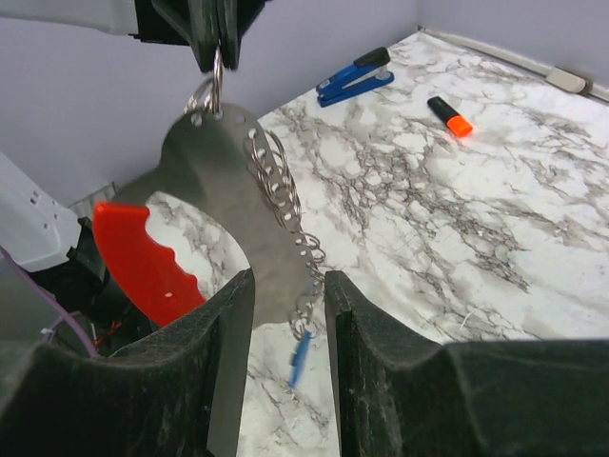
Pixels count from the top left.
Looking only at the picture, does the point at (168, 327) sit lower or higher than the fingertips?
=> lower
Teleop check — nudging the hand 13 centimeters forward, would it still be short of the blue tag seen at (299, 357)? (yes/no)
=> no
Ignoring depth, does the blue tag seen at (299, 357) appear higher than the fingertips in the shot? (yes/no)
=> no
